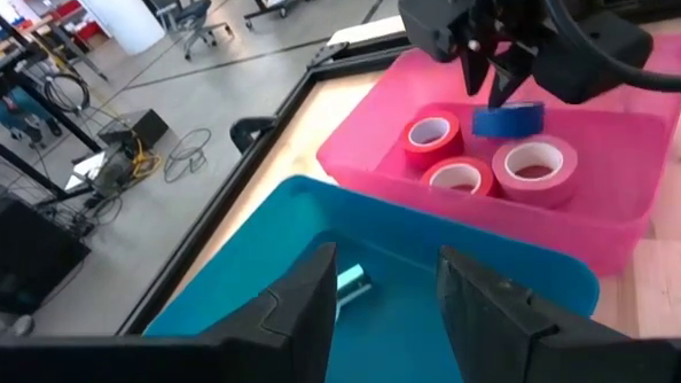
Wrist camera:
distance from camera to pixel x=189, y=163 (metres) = 2.698
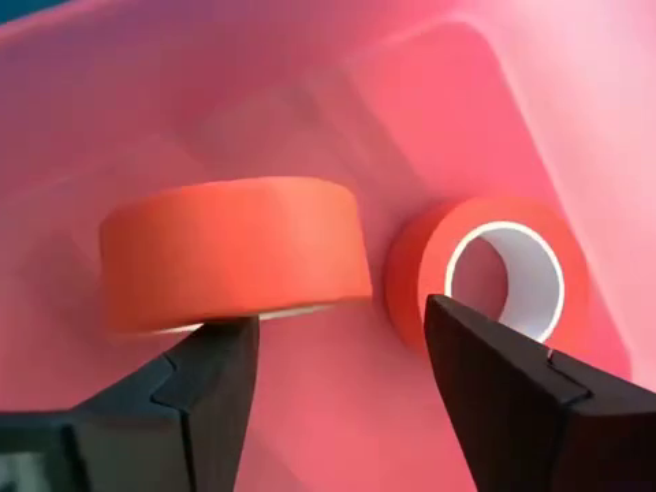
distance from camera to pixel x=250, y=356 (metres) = 0.091
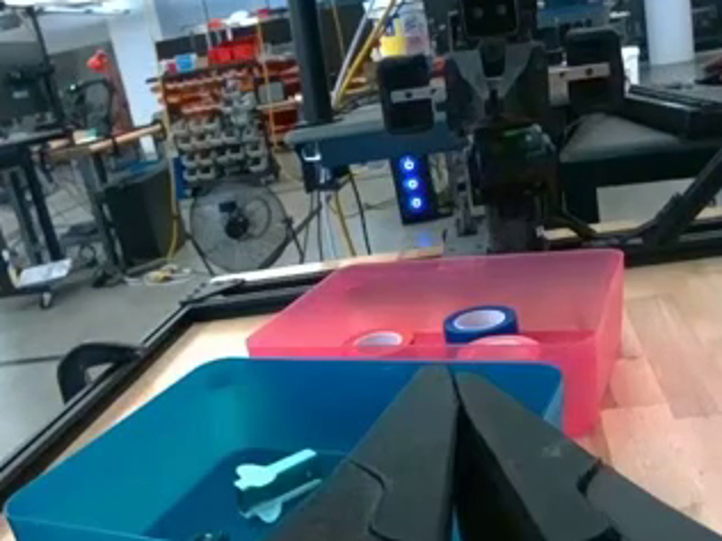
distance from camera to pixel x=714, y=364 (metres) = 0.406
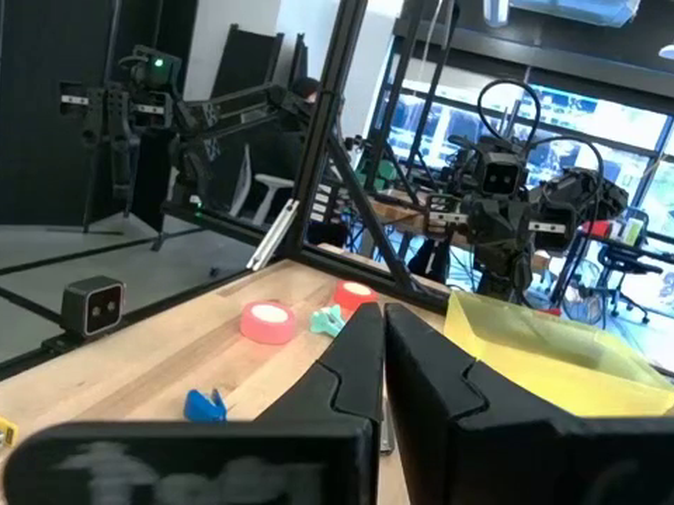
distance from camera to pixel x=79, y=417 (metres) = 0.343
